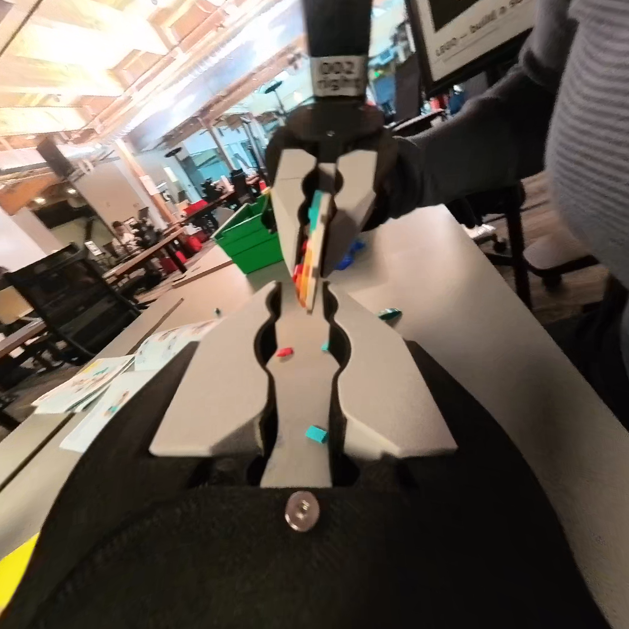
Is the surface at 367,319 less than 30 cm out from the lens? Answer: Yep
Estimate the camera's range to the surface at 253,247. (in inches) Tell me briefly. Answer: The surface at 253,247 sits 22.5 in from the camera.
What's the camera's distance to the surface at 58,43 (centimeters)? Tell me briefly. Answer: The surface at 58,43 appears at a camera distance of 371.0 cm.
